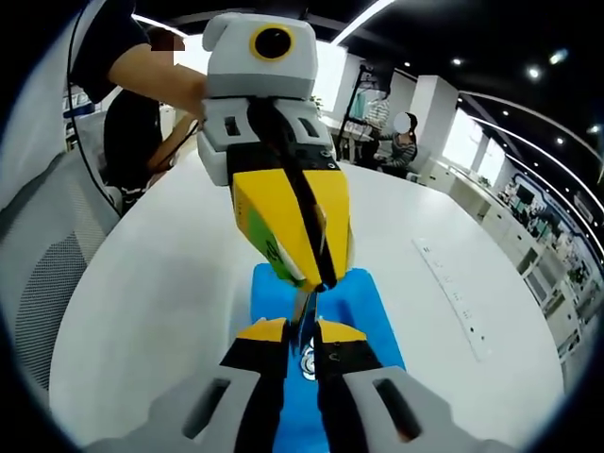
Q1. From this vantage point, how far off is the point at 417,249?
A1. 36.2 centimeters

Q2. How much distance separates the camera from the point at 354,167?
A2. 71.6 centimeters

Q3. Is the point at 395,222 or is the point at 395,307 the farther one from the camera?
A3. The point at 395,222

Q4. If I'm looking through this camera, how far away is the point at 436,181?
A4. 271.9 centimeters

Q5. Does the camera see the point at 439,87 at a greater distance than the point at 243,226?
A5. Yes

